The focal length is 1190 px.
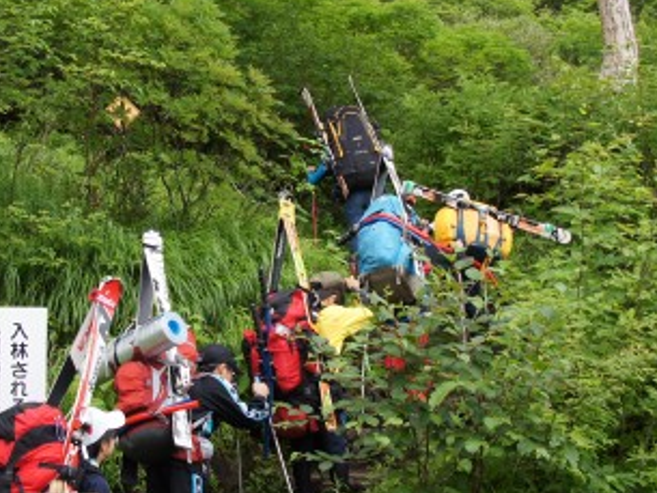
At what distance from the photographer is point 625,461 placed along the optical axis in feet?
21.4

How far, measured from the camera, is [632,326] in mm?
6501

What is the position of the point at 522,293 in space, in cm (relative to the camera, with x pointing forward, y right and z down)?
(700, 113, 28)

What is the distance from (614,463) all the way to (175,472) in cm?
265

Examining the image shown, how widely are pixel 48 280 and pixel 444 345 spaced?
5076mm

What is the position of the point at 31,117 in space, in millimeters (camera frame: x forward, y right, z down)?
(10667, -2676, -1162)

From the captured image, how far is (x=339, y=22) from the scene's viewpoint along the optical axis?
646 inches

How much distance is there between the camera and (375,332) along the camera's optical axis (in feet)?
21.3

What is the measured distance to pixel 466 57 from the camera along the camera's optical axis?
1767cm

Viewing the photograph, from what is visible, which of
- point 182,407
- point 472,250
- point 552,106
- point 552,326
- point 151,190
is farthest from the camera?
point 552,106

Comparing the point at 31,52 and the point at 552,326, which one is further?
the point at 31,52

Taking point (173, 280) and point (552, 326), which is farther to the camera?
point (173, 280)

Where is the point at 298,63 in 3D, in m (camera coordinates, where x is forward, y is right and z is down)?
(15.62, -0.40, -2.39)

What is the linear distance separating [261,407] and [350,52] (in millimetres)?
8510

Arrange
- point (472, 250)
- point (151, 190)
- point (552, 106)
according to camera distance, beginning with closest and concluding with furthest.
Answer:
point (472, 250)
point (151, 190)
point (552, 106)

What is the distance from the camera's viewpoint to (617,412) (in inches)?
254

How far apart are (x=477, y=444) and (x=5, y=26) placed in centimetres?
634

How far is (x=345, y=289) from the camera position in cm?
904

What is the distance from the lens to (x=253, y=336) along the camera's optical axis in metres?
8.96

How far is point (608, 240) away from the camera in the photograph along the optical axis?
7374 millimetres

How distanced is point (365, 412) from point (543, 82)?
1116 centimetres

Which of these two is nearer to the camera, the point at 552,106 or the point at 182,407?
the point at 182,407

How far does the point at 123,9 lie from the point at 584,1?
2318 centimetres
